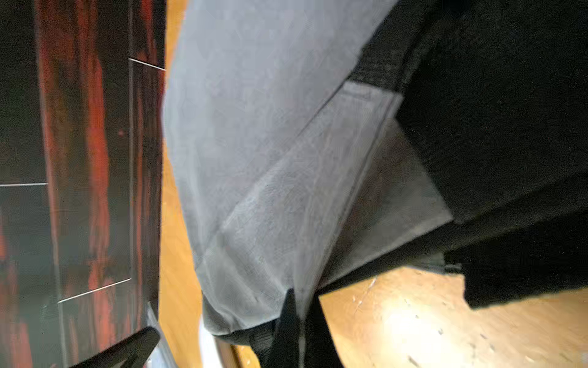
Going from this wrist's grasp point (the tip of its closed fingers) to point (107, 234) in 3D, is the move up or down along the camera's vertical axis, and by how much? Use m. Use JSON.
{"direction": "down", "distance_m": 0.054}

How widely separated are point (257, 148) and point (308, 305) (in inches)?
3.60

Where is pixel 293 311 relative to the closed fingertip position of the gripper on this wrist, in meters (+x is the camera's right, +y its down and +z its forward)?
(0.000, -0.005, -0.016)

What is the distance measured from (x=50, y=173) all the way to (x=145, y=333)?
0.411 meters

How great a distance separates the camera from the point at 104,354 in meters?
0.143

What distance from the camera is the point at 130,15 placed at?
0.393m

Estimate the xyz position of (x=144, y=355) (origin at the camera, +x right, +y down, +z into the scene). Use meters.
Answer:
(-0.111, 0.120, 0.153)

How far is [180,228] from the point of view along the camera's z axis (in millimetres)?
361

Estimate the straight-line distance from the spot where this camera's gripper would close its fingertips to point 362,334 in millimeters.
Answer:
75

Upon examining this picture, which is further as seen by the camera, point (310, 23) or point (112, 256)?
point (112, 256)

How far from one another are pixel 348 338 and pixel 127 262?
1.862 ft

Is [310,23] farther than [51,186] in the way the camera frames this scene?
No

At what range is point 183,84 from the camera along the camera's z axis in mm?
221

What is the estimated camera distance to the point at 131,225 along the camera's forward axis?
0.479m

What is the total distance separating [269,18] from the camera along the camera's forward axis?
124 millimetres

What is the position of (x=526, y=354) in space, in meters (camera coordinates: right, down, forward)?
(0.100, 0.068, 0.088)

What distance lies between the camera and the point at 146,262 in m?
0.523

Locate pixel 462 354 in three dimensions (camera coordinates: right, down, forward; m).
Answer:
(0.084, 0.079, 0.102)

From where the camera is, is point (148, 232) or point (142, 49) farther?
point (148, 232)

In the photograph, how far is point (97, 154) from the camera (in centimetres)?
40.8

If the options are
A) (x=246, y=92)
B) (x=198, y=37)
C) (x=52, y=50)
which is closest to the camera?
(x=246, y=92)

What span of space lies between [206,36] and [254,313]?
223 mm

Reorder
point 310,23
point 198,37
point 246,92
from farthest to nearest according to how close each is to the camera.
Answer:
point 198,37
point 246,92
point 310,23

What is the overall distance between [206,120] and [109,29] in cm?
39.2

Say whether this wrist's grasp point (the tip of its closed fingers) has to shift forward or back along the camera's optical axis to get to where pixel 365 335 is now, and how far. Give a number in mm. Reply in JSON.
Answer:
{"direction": "forward", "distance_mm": 40}

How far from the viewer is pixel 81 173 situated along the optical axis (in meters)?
0.399

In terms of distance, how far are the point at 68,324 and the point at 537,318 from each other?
2.416 feet
